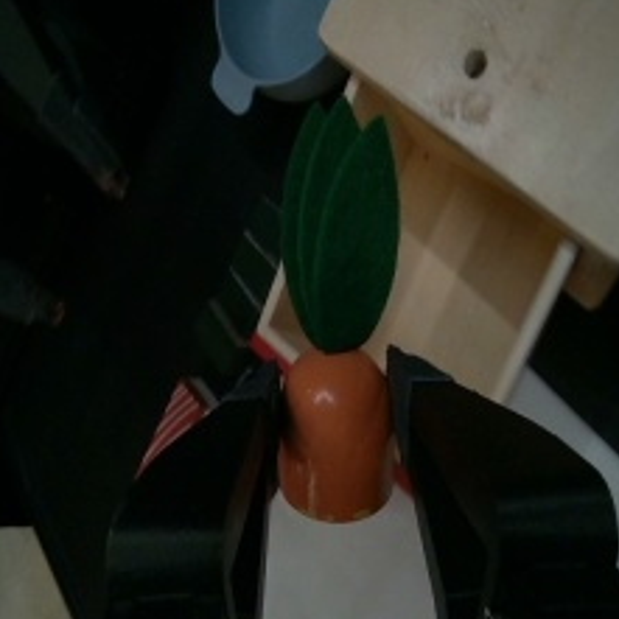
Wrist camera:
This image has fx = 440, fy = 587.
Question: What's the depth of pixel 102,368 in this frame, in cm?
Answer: 41.3 centimetres

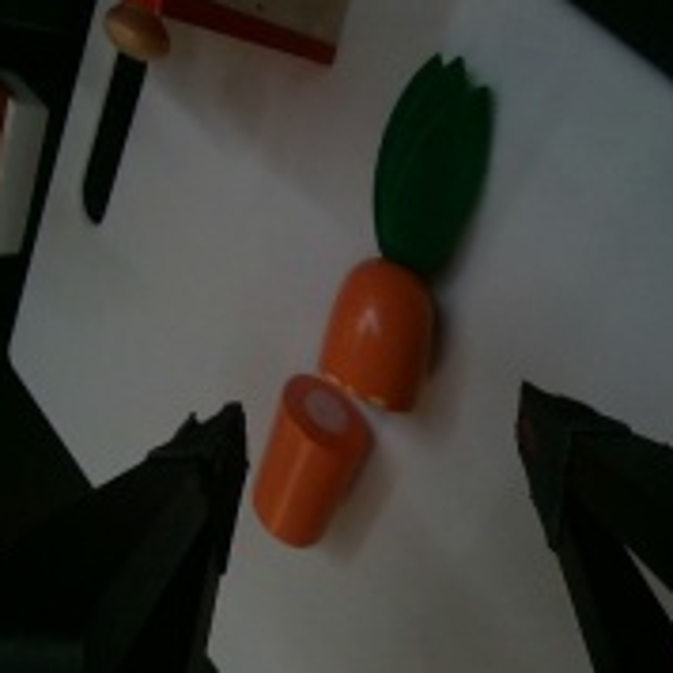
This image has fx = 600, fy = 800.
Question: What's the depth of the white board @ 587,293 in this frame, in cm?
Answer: 19.3 centimetres

